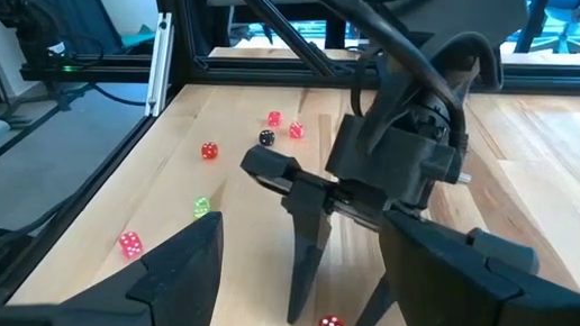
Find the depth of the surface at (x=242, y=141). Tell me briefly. The surface at (x=242, y=141) has a depth from the camera of 42.6 centimeters.
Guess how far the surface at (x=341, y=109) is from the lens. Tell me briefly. Measured from the camera, the surface at (x=341, y=109) is 49.3 centimeters away.
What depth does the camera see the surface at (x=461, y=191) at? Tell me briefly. The surface at (x=461, y=191) appears at a camera distance of 35.2 centimeters.
